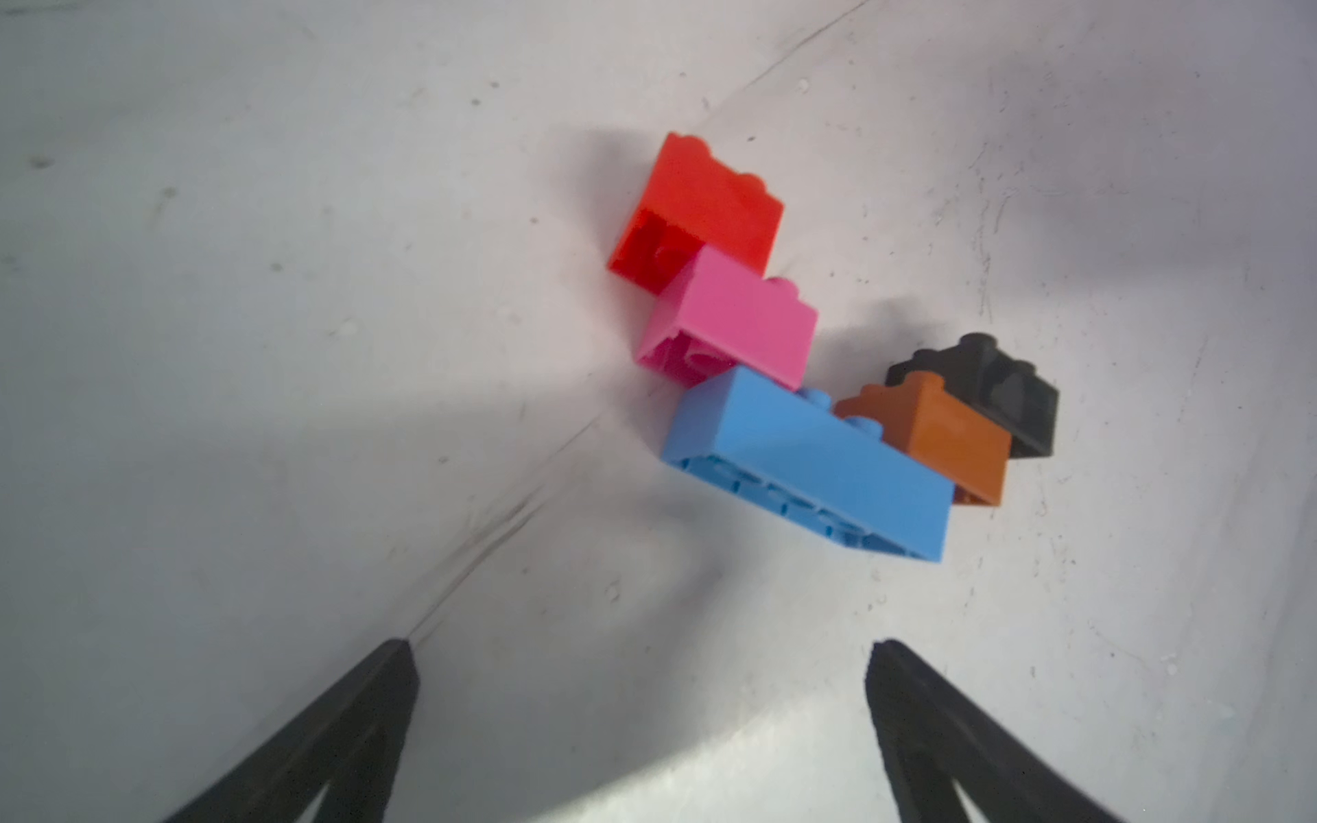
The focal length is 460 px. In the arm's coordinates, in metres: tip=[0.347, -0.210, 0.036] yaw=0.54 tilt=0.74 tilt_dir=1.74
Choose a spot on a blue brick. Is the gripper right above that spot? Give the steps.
Blue brick: at (761, 441)
Spot straight below the gripper: (623, 642)
Gap right in the picture: about 0.021 m
Gap up in the picture: about 0.042 m
Picture right, in the arm's axes = (cos(yaw), sin(yaw)) = (cos(0.54), sin(0.54)) = (0.858, 0.514)
Picture up, in the arm's axes = (-sin(yaw), cos(yaw)) = (-0.514, 0.858)
Move = gap right * picture right + gap up * picture up = 0.021 * (0.858, 0.514) + 0.042 * (-0.514, 0.858) = (-0.004, 0.047) m
New position = tip + move = (0.347, -0.210) + (-0.004, 0.047) = (0.343, -0.163) m
Distance to move = sqrt((-0.004)^2 + 0.047^2) = 0.047 m
Lined up (within 0.02 m)? 0.047 >= 0.02, so no
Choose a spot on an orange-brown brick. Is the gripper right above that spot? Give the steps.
Orange-brown brick: at (935, 426)
Spot straight below the gripper: (623, 642)
Gap right in the picture: about 0.070 m
Gap up in the picture: about 0.048 m
Picture right, in the arm's axes = (cos(yaw), sin(yaw)) = (cos(0.54), sin(0.54)) = (0.858, 0.514)
Picture up, in the arm's axes = (-sin(yaw), cos(yaw)) = (-0.514, 0.858)
Move = gap right * picture right + gap up * picture up = 0.070 * (0.858, 0.514) + 0.048 * (-0.514, 0.858) = (0.035, 0.077) m
New position = tip + move = (0.347, -0.210) + (0.035, 0.077) = (0.382, -0.133) m
Distance to move = sqrt(0.035^2 + 0.077^2) = 0.085 m
Lined up (within 0.02 m)? 0.085 >= 0.02, so no
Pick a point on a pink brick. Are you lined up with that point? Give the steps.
Pink brick: at (729, 318)
Spot straight below the gripper: (623, 642)
Gap right in the picture: about 0.014 m
Gap up in the picture: about 0.068 m
Picture right, in the arm's axes = (cos(yaw), sin(yaw)) = (cos(0.54), sin(0.54)) = (0.858, 0.514)
Picture up, in the arm's axes = (-sin(yaw), cos(yaw)) = (-0.514, 0.858)
Move = gap right * picture right + gap up * picture up = 0.014 * (0.858, 0.514) + 0.068 * (-0.514, 0.858) = (-0.023, 0.066) m
New position = tip + move = (0.347, -0.210) + (-0.023, 0.066) = (0.324, -0.144) m
Distance to move = sqrt((-0.023)^2 + 0.066^2) = 0.070 m
Lined up (within 0.02 m)? 0.070 >= 0.02, so no
